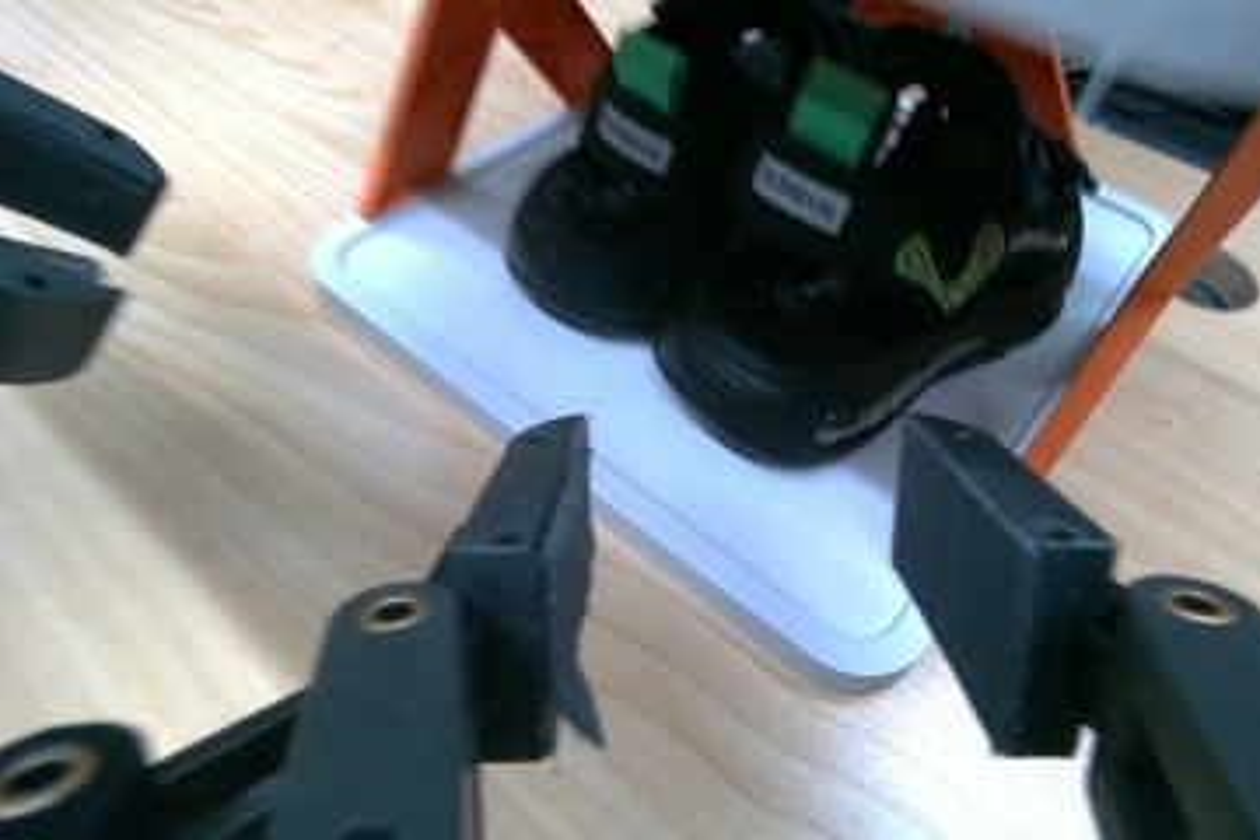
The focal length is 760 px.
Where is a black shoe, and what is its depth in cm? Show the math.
Location: (897, 271)
Opposite edges: (689, 400), (1024, 118)
Span in pixels = sqrt((1024 - 689)^2 + (400 - 118)^2) = 438 px
True span ≈ 11.8 cm
Distance = focal length * true span / span in pixels = 760 * 11.8 / 438 = 20.5 cm
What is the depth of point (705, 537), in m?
0.209
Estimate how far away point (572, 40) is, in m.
0.309
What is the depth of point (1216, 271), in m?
0.319
